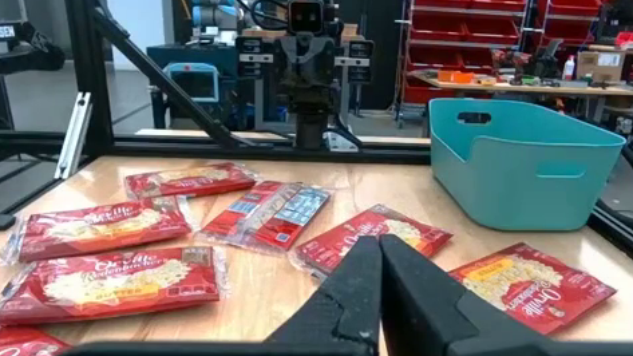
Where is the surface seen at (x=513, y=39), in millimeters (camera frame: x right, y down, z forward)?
(1866, -1313, 4007)

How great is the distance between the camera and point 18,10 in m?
4.390

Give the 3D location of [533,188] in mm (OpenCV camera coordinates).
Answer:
(251, 12, 490)

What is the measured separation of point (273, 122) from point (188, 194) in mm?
2654

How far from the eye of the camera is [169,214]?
51.1 cm

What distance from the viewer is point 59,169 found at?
0.650 m

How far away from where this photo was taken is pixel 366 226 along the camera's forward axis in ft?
1.627

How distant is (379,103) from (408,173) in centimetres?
400.2

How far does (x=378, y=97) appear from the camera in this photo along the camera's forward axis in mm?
4582

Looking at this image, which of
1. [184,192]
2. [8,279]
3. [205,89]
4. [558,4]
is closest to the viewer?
[8,279]

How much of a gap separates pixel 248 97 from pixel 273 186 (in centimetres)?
258.3

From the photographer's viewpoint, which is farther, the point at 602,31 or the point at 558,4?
the point at 558,4

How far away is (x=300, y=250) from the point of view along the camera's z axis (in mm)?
452

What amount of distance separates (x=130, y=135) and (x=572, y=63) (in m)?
3.440

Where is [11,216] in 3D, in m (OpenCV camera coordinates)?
(-0.352, 0.044, 0.508)

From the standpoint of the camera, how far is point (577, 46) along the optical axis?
3.525 meters

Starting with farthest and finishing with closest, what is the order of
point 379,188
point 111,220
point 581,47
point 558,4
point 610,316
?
point 558,4 > point 581,47 > point 379,188 > point 111,220 > point 610,316

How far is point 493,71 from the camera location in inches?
137.50

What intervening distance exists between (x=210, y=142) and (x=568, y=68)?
131.89 inches

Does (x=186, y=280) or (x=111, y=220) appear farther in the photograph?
(x=111, y=220)

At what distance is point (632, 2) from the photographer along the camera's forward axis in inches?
133.10

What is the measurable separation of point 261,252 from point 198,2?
9.713 ft

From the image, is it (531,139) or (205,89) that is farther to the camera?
(205,89)
